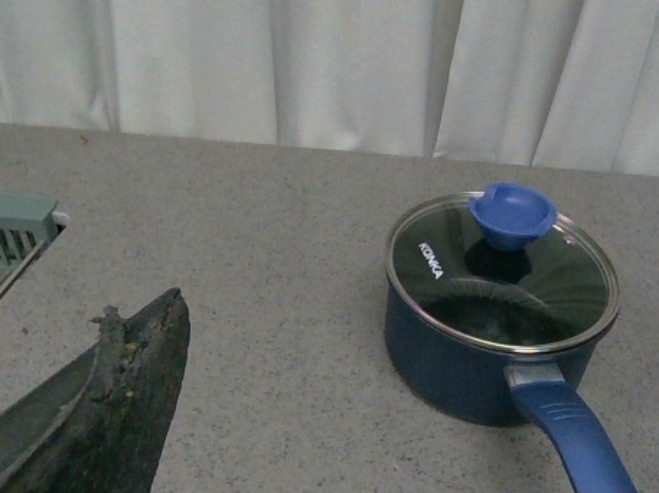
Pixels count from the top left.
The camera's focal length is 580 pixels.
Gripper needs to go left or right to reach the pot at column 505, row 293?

right

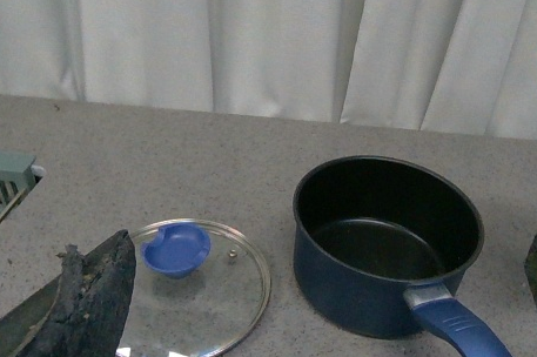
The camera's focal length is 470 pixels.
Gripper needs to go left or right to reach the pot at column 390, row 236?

right

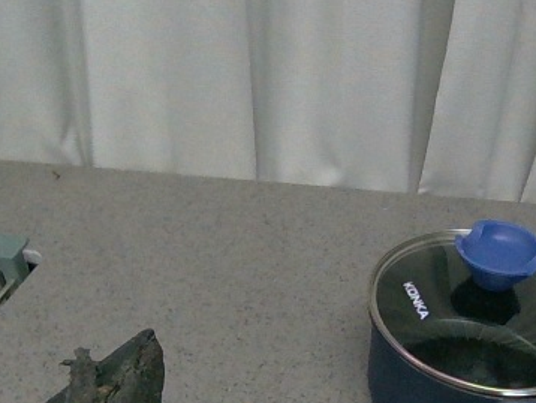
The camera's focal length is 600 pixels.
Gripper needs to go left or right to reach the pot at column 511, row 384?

right

